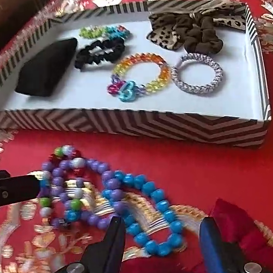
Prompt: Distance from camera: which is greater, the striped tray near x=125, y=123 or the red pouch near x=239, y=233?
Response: The striped tray

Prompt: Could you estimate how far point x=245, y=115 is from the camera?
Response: About 7.7 in

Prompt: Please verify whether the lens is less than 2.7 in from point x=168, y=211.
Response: No

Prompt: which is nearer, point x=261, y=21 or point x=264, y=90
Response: Point x=264, y=90

